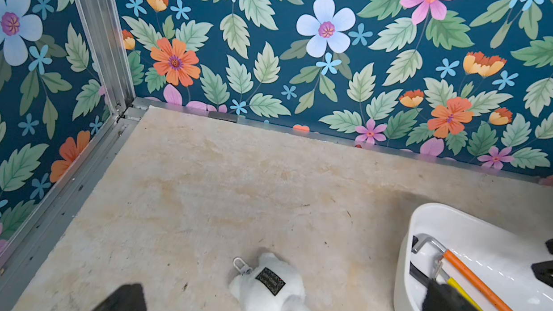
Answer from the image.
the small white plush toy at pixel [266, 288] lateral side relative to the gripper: Left.
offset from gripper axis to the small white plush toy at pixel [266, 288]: Left 2.6 cm, then down 19.7 cm.
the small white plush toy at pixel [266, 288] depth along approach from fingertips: 15.0 cm.
